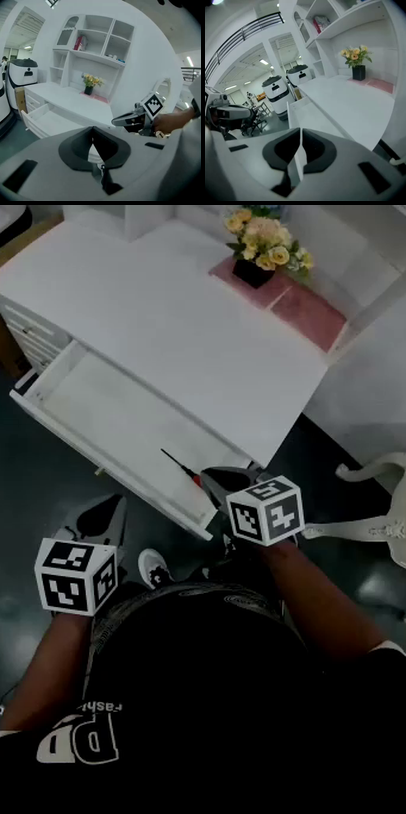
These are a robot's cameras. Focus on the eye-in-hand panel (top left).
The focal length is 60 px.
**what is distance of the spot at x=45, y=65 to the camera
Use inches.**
31.3 in.

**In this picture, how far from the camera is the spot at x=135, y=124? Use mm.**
191 mm.

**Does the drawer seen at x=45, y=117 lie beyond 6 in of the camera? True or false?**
True.

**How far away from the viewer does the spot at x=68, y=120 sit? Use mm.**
460 mm.

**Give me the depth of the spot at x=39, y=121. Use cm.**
29.5 cm.

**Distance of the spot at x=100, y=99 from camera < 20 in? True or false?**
False.

